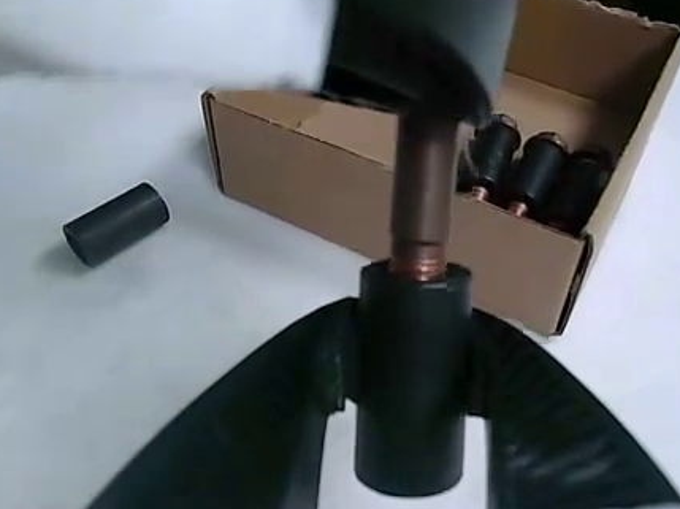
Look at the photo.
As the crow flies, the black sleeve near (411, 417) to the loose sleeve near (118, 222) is 187 millimetres.
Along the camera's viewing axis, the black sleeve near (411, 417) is 125 millimetres out.
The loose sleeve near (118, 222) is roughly 19 millimetres across.
